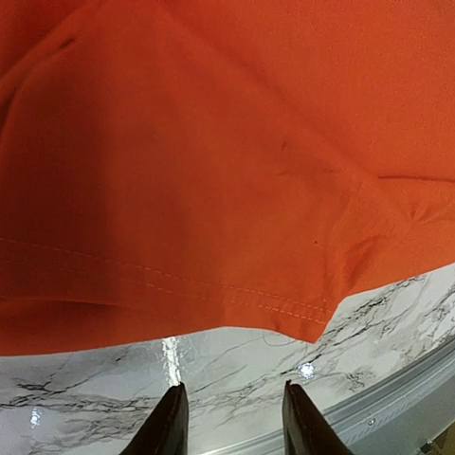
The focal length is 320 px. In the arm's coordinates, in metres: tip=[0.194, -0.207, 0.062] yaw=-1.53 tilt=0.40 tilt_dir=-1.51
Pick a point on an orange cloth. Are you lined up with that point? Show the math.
Orange cloth: pixel (162, 168)
Spot straight below the gripper: (193, 322)
Error right in the picture ≈ -0.005 m
Error up in the picture ≈ 0.064 m
Picture right, in the arm's axes = (cos(yaw), sin(yaw)) = (cos(-1.53), sin(-1.53)) = (0.041, -0.999)
Picture up, in the arm's axes = (-sin(yaw), cos(yaw)) = (0.999, 0.041)
Move = error right × picture right + error up × picture up = -0.005 × (0.041, -0.999) + 0.064 × (0.999, 0.041) = (0.064, 0.008) m
Target = tip + move = (0.194, -0.207) + (0.064, 0.008) = (0.258, -0.199) m
Length of the move = √(0.064² + 0.008²) = 0.064 m
Lined up (within 0.02 m)? 0.064 ≥ 0.02, so no
